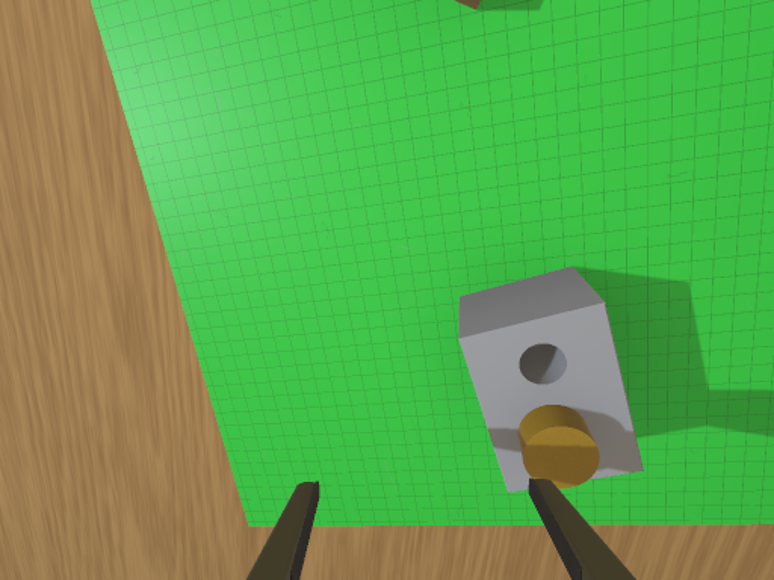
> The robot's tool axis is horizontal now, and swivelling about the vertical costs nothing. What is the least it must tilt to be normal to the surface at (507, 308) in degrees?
0
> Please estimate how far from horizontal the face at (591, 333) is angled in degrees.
0
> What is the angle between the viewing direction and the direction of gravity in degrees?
20
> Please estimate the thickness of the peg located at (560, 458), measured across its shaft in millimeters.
25
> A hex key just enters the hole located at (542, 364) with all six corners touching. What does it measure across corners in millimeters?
16
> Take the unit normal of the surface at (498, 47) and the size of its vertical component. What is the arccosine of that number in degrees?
0
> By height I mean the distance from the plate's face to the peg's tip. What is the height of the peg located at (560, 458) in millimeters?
14
